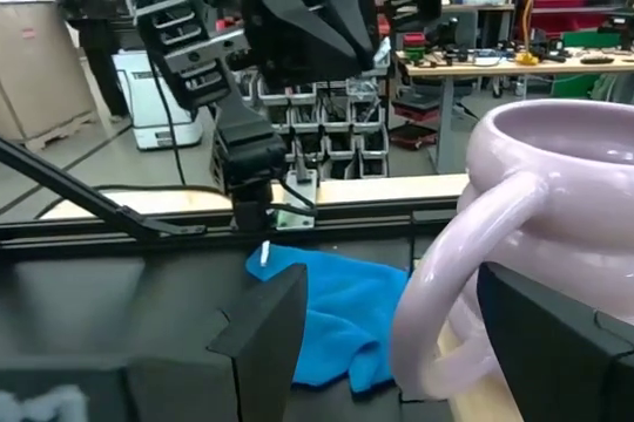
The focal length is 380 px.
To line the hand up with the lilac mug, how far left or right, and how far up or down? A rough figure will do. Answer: I'd say 55 mm to the right and 21 mm up.
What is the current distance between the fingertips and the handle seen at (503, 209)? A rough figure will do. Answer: Looks like 36 mm.
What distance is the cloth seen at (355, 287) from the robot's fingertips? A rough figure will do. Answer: Around 298 mm to the cloth seen at (355, 287).
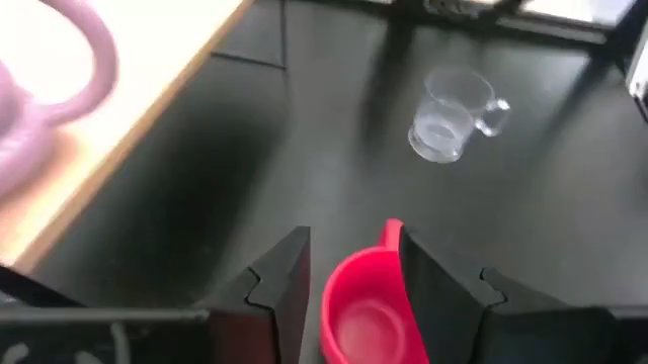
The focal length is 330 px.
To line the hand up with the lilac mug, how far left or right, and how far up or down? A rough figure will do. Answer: I'd say 162 mm to the left and 31 mm up.
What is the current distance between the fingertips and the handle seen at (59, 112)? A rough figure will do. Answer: Looks like 184 mm.
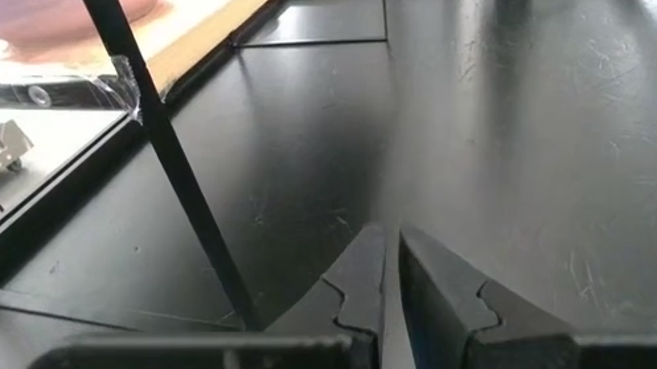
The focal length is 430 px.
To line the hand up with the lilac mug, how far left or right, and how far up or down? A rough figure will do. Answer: I'd say 114 mm to the left and 60 mm up.
